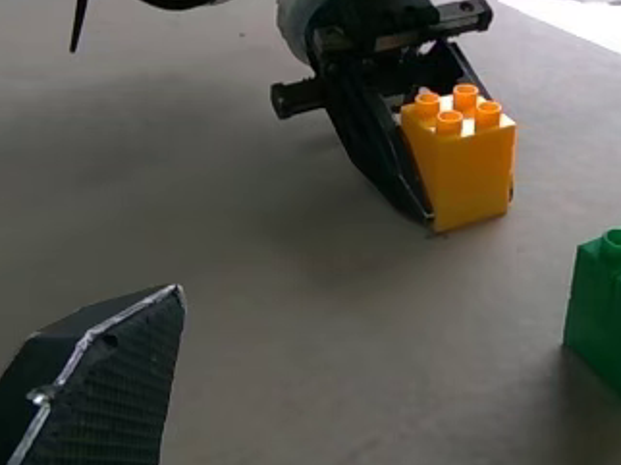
Q: Depth of the spot at <35, 244> from the viewer?
[1] 18 centimetres
[2] 28 centimetres
A: 2
Q: please estimate depth for the spot at <446, 213>
[1] 26 centimetres
[2] 151 centimetres
[3] 47 centimetres
[4] 85 centimetres
A: 1
Q: How far into the scene is the spot at <589, 421>, counting from the camera?
[1] 20 centimetres
[2] 10 centimetres
A: 1
Q: How much distance separates the camera from the spot at <220, 371>?
[1] 11 centimetres
[2] 22 centimetres
A: 2
Q: If I'm looking through this camera, how far away is the spot at <573, 110>?
[1] 17 centimetres
[2] 32 centimetres
[3] 112 centimetres
[4] 60 centimetres
A: 2
